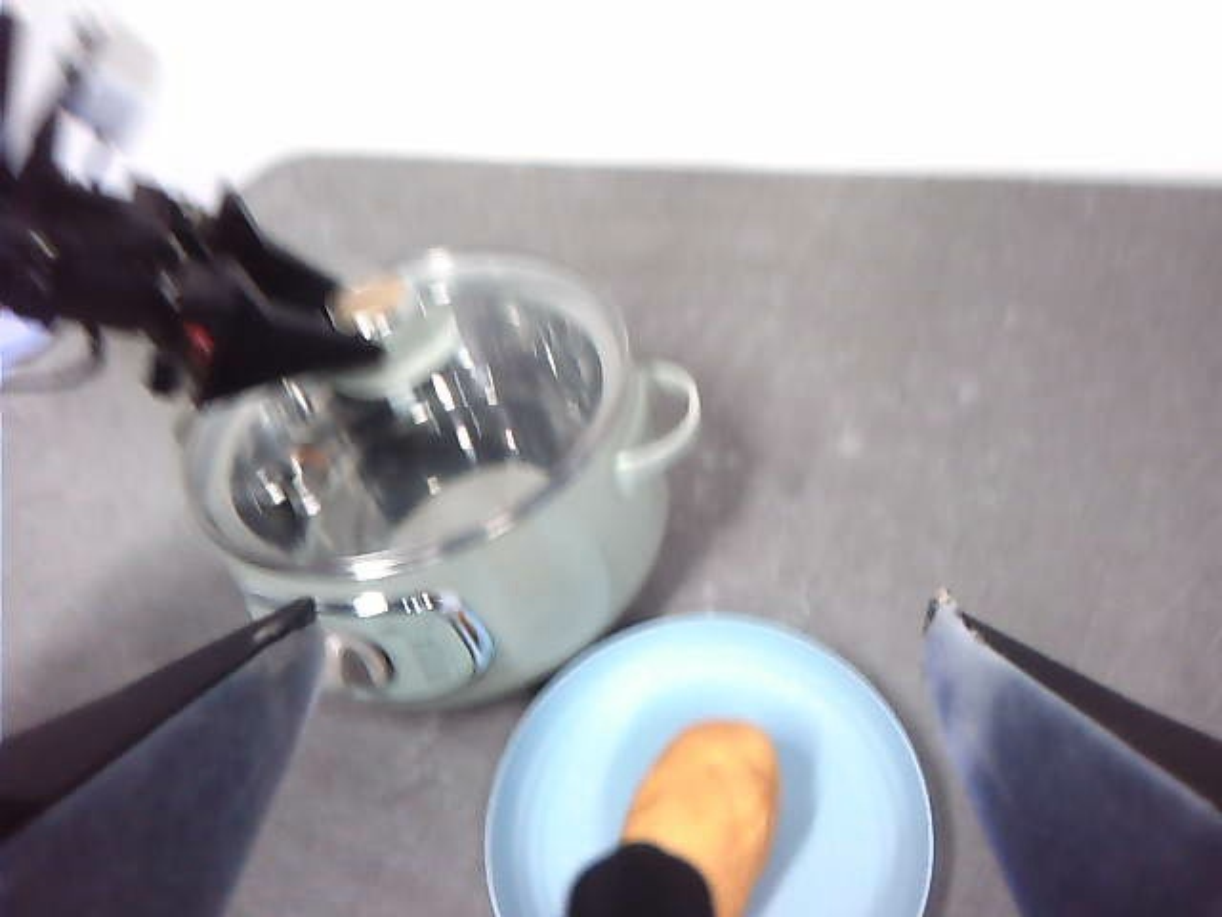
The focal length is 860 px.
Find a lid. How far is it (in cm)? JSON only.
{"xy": [363, 472], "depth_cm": 52.6}
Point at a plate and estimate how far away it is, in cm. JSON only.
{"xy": [854, 830], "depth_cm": 39.2}
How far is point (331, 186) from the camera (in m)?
0.94
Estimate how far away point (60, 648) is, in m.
0.55
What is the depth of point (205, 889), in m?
0.10
